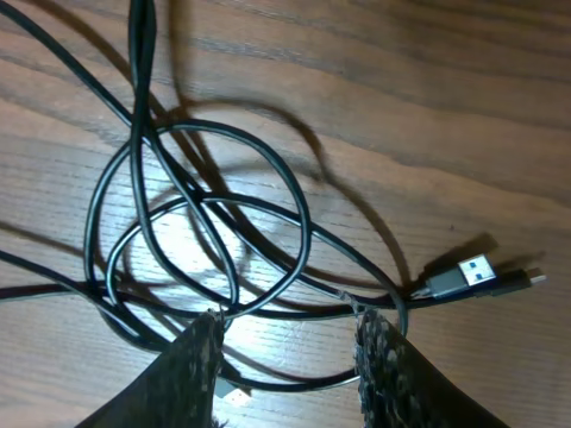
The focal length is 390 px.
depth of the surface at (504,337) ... 0.212 metres
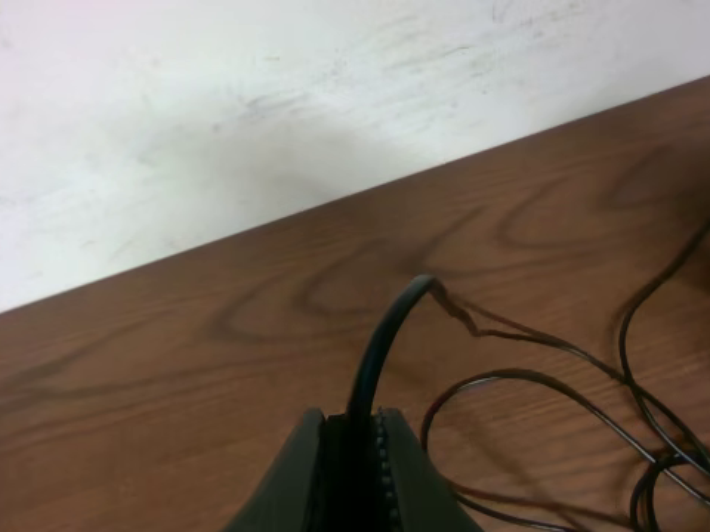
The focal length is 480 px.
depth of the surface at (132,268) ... 0.512 metres
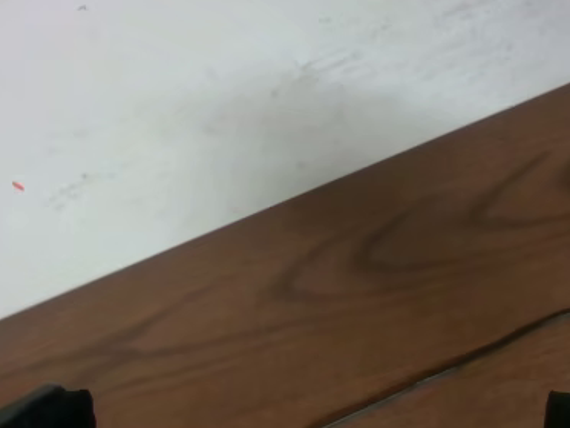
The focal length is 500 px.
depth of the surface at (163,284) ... 0.561 metres
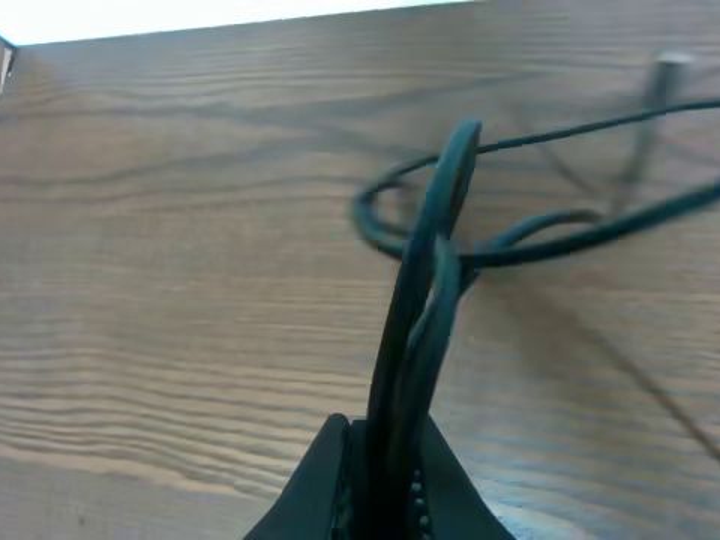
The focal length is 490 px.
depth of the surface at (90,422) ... 0.354 metres
